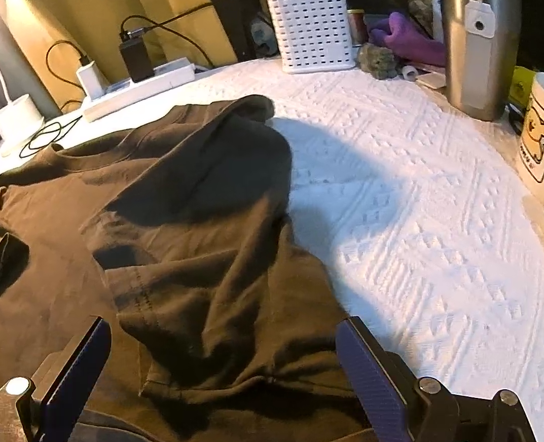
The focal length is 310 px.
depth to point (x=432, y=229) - 7.2 in.
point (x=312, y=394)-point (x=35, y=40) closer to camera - Point (x=312, y=394).
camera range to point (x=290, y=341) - 5.0 in.
